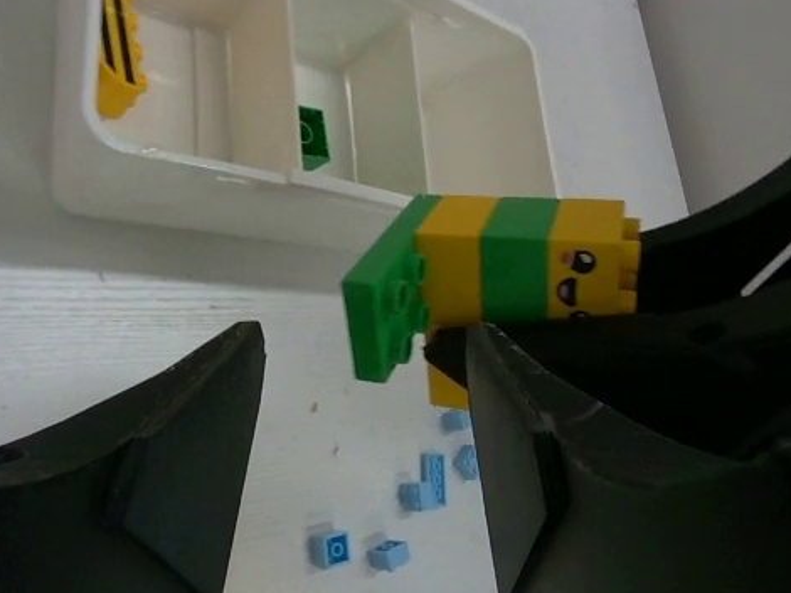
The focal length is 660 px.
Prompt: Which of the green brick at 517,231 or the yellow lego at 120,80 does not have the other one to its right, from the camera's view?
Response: the green brick

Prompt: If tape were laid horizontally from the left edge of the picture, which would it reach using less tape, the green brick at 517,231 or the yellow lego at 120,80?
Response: the yellow lego

